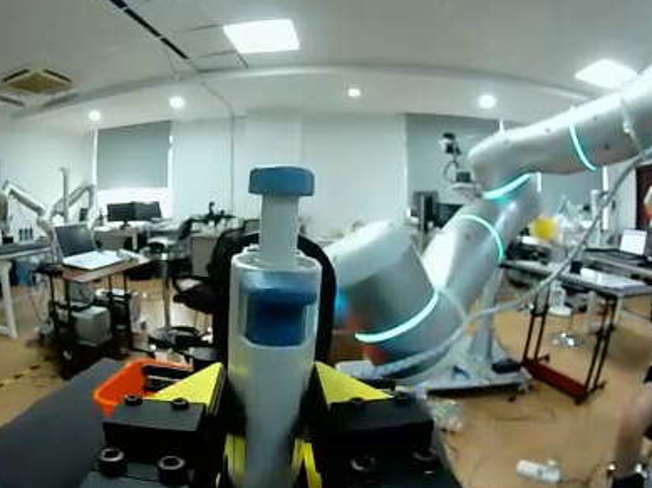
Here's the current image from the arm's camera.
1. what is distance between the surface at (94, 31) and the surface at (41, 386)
279 centimeters
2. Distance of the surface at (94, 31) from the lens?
210 centimeters
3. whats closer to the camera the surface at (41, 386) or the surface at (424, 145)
the surface at (41, 386)
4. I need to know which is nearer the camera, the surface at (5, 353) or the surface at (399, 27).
the surface at (5, 353)
